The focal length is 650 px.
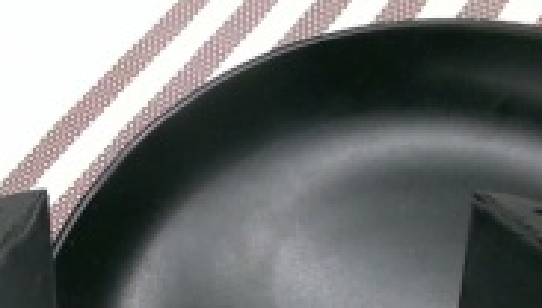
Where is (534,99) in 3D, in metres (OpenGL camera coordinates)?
(0.074, 0.015, -0.191)

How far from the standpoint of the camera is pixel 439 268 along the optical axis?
0.590 ft

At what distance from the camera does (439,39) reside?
0.639 ft

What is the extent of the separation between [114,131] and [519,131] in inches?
5.05

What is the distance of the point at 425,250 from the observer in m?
0.18

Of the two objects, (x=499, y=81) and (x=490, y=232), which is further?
(x=499, y=81)

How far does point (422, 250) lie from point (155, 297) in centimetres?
7.6

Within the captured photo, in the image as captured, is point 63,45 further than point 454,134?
Yes

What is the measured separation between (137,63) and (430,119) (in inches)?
4.17

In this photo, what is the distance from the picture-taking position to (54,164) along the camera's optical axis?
217 millimetres

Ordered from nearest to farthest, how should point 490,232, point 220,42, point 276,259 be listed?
point 490,232, point 276,259, point 220,42

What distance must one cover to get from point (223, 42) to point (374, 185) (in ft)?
0.27

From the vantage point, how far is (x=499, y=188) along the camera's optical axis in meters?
0.19

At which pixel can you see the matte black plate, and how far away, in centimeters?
(348, 253), 18.4 centimeters

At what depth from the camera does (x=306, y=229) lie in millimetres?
188

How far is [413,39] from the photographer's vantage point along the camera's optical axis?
0.642ft

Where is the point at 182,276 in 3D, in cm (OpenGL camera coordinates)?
(-2.6, -3.5, -18.1)

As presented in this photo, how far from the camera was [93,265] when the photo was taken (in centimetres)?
17.4
